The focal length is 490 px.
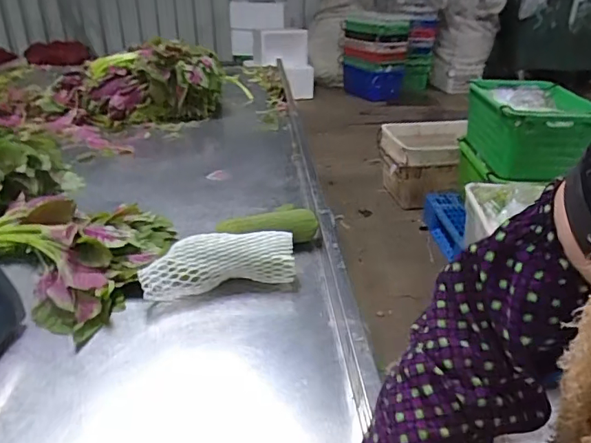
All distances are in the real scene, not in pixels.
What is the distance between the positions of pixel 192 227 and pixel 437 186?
1865 mm

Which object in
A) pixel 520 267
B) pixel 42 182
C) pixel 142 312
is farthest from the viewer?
pixel 42 182

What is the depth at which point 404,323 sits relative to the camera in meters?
1.824

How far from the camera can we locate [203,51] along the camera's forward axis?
1479 mm

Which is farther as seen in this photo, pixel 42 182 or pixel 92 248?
pixel 42 182

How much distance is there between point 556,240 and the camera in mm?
283

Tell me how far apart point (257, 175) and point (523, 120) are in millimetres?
1221

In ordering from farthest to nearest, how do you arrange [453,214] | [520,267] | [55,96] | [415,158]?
[415,158]
[453,214]
[55,96]
[520,267]

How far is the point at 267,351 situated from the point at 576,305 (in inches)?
16.06

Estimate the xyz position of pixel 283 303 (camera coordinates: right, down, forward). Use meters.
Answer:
(-0.016, 0.118, 0.710)

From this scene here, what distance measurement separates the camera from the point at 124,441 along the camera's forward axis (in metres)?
0.515

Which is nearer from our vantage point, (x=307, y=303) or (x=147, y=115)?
(x=307, y=303)

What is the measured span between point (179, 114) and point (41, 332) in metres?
0.937

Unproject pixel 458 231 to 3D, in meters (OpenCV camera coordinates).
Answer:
(0.747, 0.046, 2.222)

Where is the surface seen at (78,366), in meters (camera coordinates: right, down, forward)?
(-0.261, 0.175, 0.609)

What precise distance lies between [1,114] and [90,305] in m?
0.975

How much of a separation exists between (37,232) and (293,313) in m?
0.432

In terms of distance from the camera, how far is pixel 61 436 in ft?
1.722

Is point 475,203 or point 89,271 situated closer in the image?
point 89,271

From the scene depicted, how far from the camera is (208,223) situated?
0.897 m

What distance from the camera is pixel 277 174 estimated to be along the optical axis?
111.4cm

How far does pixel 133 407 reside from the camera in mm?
556

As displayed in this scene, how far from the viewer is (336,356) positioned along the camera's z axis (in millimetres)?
612
